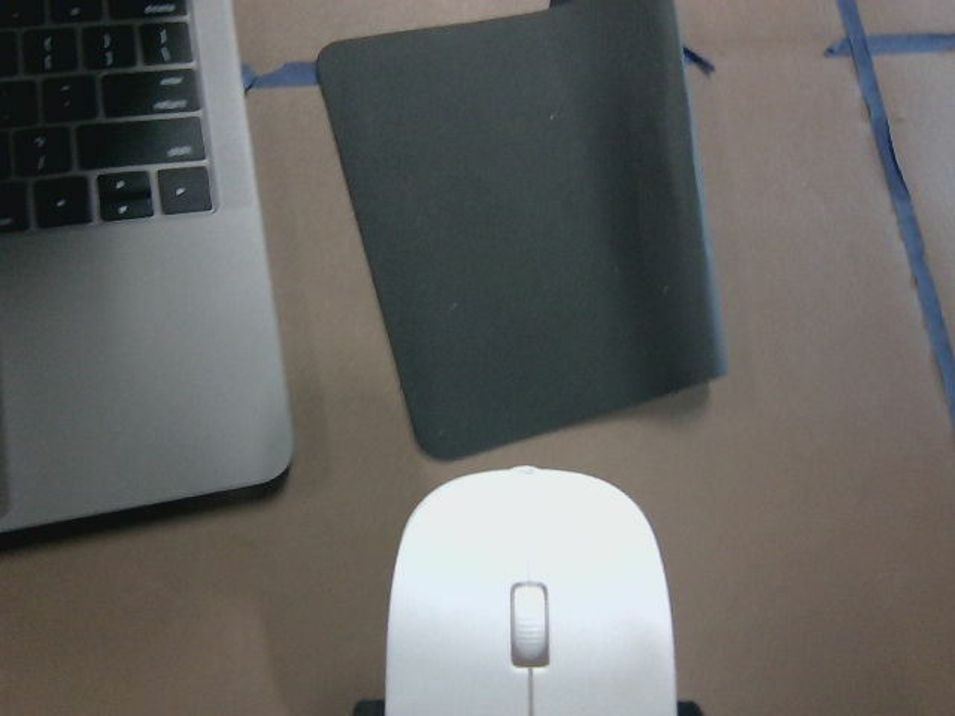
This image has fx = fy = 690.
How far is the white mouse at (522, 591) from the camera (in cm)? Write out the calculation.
Actual span ≈ 5.2 cm
Endpoints: (391, 591), (666, 591)
Apparent span = 666 - 391 = 275 px
Depth = focal length · actual span / apparent span = 690 · 5.2 / 275 = 13.0 cm
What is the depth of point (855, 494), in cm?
27.6
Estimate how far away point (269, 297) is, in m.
0.24
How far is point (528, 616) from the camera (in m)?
0.13
